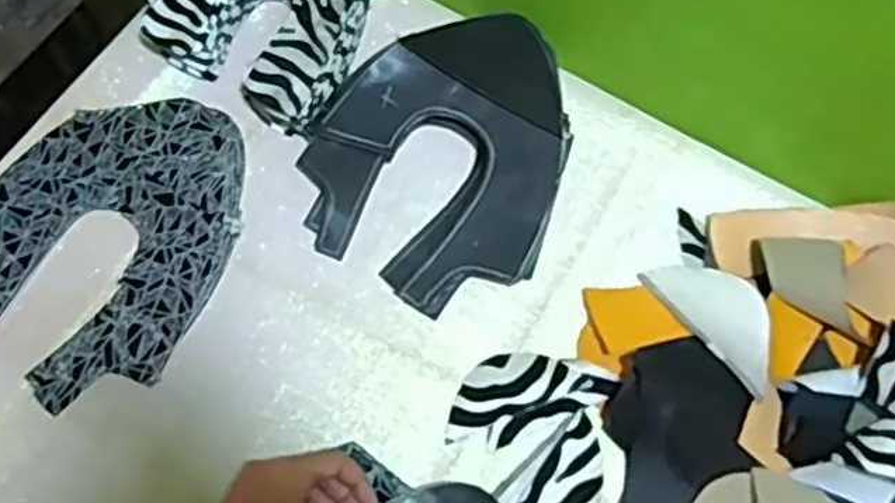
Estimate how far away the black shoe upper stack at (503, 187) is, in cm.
65.5
